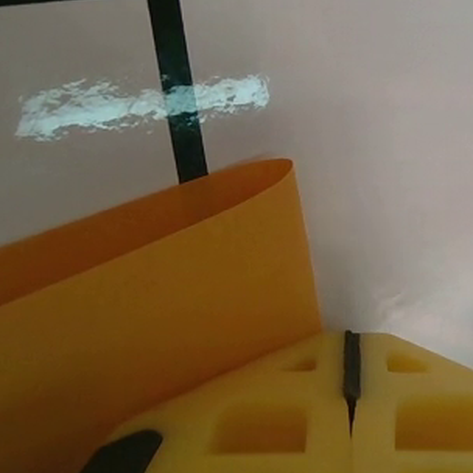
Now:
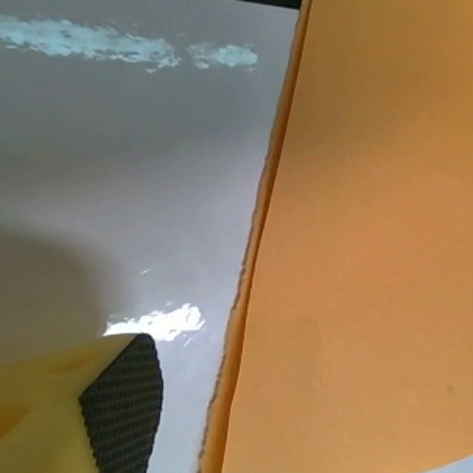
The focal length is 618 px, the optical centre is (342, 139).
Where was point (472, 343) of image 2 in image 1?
out of view
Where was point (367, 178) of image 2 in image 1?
out of view
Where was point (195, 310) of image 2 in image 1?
out of view
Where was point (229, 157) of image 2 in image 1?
out of view
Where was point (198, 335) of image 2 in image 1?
out of view
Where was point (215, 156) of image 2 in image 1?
out of view
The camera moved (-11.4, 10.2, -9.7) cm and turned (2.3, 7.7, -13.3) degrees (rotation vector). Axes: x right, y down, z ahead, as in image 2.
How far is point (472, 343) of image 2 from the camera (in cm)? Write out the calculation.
Match in image 1: out of view, so can't triangulate
Depth by eye ≈ 17.7 cm
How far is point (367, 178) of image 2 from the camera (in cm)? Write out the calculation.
Match in image 1: out of view, so can't triangulate
Depth by eye ≈ 13.3 cm
